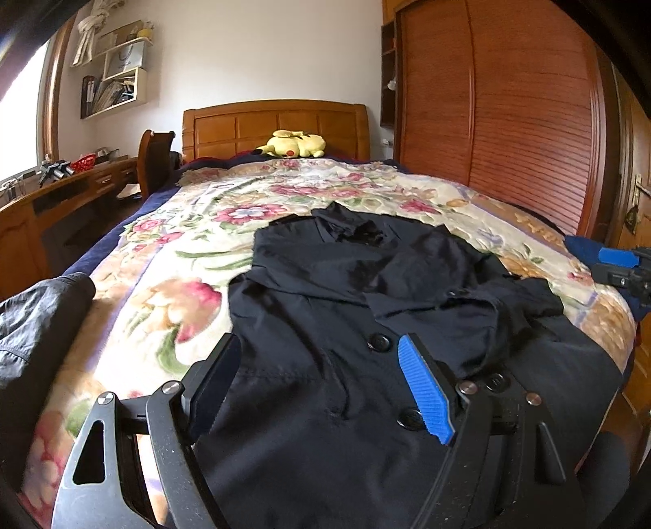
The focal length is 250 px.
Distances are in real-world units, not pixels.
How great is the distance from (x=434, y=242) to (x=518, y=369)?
222 mm

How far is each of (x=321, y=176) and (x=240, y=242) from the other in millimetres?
943

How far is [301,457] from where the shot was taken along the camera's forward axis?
133mm

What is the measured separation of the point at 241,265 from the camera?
0.406 meters

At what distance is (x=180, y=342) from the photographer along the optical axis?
25.3 cm

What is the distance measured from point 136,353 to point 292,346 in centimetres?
18.7

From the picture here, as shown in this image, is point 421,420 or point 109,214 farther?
point 109,214

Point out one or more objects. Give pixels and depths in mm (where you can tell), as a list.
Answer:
- floral bedspread (195, 228): 568 mm
- yellow plush toy (295, 145): 1484 mm
- desk (61, 195)
- wardrobe (508, 122): 697 mm
- black coat (366, 309): 295 mm

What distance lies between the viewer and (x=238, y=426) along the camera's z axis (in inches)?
5.86

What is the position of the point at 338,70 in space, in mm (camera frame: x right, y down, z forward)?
(155, -1627, 1525)

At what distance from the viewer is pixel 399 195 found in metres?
0.865

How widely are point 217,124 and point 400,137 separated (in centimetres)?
130.3

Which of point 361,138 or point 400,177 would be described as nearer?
point 400,177

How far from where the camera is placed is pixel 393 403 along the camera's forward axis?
0.577 feet

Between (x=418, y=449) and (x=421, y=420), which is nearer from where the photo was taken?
(x=418, y=449)

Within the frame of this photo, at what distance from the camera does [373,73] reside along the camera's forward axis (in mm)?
1586

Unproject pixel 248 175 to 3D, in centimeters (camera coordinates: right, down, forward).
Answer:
(-36.9, -51.3, 122.0)

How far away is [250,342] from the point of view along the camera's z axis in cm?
24.8
